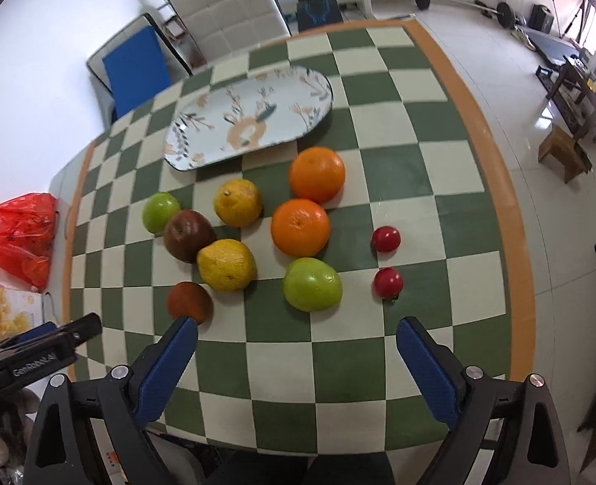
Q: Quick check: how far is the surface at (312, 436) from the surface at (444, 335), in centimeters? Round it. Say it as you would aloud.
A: Nineteen centimetres.
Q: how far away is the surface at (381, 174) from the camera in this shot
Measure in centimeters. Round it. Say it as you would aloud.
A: Twenty-nine centimetres.
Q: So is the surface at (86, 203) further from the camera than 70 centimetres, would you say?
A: No.
